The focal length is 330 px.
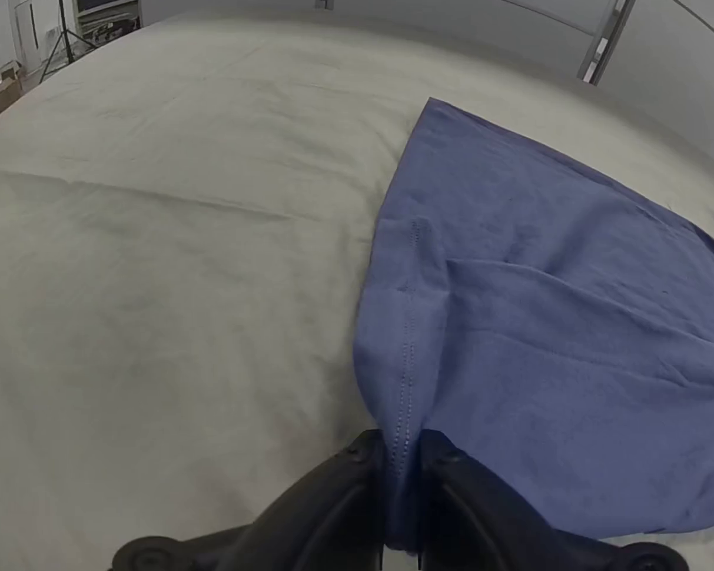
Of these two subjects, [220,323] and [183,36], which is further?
[183,36]

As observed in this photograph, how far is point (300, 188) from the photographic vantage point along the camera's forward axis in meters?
0.21

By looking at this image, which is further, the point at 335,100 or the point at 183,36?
the point at 183,36

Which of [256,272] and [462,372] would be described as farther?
[256,272]

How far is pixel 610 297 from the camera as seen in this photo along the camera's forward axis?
174mm

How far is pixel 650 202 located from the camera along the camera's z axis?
250 mm

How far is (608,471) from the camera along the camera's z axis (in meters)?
0.12

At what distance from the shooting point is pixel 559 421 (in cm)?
13.6

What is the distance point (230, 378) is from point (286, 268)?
0.211 feet

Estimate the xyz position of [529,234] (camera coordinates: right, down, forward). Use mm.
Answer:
(114, -35, 200)

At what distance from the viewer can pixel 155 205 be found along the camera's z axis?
0.20 m

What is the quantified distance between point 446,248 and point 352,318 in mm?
71

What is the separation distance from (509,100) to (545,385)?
0.38 m

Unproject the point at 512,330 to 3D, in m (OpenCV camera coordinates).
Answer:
(0.080, 0.023, 0.159)

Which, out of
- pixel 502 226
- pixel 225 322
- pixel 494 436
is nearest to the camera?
pixel 494 436

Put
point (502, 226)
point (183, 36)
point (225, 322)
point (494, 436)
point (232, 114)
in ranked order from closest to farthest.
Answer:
point (494, 436)
point (225, 322)
point (502, 226)
point (232, 114)
point (183, 36)

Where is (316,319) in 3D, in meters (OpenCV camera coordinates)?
(-0.020, 0.016, 0.159)

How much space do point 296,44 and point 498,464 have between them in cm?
55.1

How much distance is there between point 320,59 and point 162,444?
0.44 m

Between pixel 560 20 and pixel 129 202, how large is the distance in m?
1.32

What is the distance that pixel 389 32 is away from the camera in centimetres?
53.3

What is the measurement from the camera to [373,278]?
171 mm

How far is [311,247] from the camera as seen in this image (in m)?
0.18
